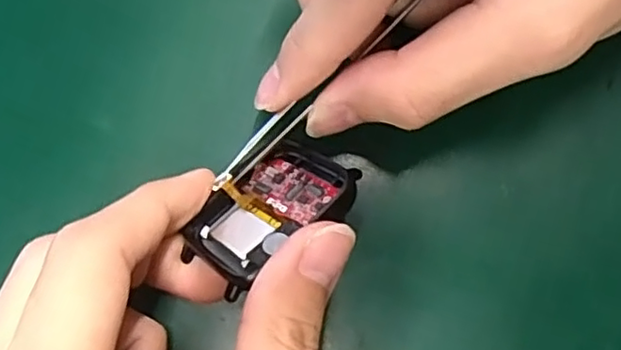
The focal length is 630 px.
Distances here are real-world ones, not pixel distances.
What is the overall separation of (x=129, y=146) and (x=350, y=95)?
71 millimetres

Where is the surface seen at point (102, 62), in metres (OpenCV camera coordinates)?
(-0.066, -0.036, 0.199)

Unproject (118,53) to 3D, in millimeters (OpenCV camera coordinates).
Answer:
(-62, -39, 200)

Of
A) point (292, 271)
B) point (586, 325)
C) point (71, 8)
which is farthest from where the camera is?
point (71, 8)

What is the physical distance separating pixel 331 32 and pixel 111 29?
8.6cm

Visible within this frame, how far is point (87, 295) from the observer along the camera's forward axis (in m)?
0.131

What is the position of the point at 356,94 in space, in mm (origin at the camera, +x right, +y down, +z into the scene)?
(12, -21, 164)

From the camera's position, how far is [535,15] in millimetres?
146

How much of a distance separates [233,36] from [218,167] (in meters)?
0.044

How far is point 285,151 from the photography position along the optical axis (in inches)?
7.38

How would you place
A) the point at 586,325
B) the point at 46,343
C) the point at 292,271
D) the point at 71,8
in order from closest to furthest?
the point at 46,343
the point at 292,271
the point at 586,325
the point at 71,8

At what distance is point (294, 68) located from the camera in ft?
0.535

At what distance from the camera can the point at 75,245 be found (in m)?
0.137

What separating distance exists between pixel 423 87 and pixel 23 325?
4.12 inches

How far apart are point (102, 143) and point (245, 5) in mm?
64

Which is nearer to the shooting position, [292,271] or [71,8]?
[292,271]

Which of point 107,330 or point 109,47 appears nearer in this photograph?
point 107,330

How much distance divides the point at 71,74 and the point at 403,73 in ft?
0.353

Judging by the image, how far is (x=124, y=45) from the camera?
201mm

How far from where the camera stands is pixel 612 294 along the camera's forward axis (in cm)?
18.4

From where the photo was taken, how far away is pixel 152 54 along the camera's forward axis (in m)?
0.201

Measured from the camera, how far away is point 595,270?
0.612 ft

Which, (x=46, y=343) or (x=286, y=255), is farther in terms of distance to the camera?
(x=286, y=255)
